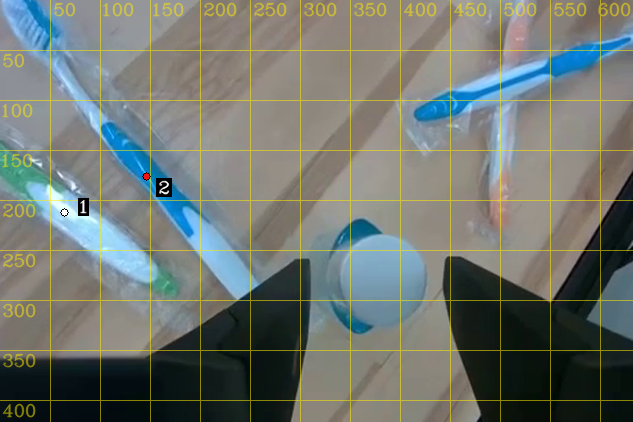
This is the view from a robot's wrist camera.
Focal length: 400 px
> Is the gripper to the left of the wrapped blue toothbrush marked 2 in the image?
no
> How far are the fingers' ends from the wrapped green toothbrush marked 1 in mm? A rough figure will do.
136
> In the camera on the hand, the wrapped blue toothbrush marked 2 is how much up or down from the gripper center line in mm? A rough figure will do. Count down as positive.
-9
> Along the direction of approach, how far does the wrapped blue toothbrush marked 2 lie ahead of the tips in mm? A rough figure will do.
65
